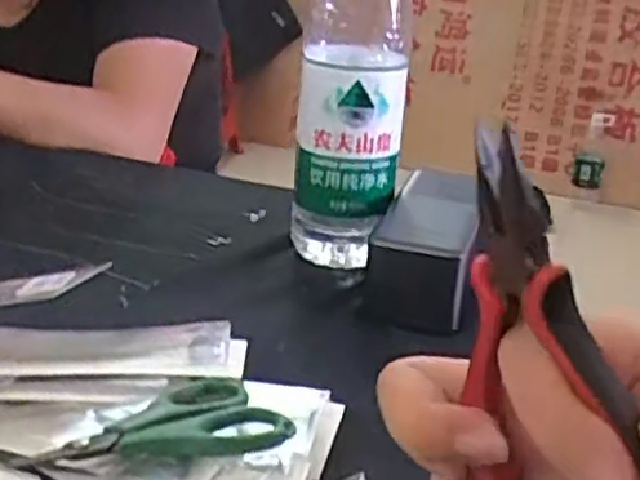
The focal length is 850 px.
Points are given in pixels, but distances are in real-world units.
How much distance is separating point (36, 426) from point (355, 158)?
23.2cm

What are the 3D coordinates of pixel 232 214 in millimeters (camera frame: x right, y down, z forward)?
(-60, -17, 585)

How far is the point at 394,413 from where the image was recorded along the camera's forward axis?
0.825 ft

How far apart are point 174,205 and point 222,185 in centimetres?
5.5

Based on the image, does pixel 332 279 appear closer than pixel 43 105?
Yes

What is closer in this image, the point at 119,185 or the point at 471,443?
the point at 471,443

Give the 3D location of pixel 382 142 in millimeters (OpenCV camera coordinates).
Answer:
(36, -57, 490)

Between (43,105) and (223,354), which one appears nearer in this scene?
(223,354)

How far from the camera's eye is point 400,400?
25.2cm

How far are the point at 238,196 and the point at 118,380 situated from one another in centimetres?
27.7

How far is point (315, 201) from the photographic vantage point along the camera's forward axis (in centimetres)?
50.2

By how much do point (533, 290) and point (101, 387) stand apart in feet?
0.691

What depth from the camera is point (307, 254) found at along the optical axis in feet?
1.715

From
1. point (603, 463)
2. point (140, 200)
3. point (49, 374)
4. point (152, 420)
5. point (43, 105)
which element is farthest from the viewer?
point (43, 105)

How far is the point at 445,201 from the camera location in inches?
19.53

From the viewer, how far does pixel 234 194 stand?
24.52 inches

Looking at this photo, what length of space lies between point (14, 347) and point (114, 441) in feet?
0.319

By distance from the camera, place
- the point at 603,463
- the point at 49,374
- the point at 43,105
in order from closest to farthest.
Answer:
the point at 603,463 < the point at 49,374 < the point at 43,105

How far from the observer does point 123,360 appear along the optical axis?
0.370 metres

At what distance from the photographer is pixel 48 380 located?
0.356 m

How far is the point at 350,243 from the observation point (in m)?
0.512

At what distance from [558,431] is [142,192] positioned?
45.3cm

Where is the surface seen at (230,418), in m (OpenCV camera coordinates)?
(-0.034, 0.068, 0.328)
